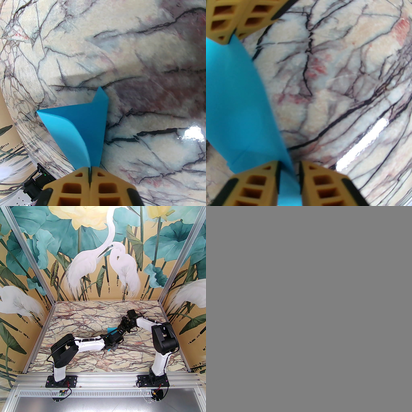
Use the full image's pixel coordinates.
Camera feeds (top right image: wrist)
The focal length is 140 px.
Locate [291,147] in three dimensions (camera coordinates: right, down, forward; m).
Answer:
(-0.015, 0.040, 0.116)

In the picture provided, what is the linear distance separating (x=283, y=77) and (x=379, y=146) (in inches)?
4.58

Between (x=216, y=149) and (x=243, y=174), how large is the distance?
0.09 m

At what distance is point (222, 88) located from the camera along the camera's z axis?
0.11 meters

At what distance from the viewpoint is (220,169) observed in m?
0.12

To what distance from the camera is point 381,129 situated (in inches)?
4.55

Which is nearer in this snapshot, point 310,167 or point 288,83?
point 310,167

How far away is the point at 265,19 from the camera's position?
0.202 feet

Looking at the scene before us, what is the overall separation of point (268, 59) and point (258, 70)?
0.045 feet

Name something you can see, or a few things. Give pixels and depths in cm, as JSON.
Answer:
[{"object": "lamp glare", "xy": [362, 140], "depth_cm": 11.6}]

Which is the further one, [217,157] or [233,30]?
[217,157]

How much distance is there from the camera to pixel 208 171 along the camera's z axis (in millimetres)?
116

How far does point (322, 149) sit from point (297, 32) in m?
0.11

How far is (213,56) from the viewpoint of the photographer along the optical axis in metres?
0.11

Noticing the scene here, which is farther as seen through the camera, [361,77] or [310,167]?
[361,77]

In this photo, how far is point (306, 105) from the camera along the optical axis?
0.12m

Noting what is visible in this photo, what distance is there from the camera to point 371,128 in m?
0.12

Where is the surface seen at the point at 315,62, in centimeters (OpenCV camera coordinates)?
(0.6, -3.7, 11.8)
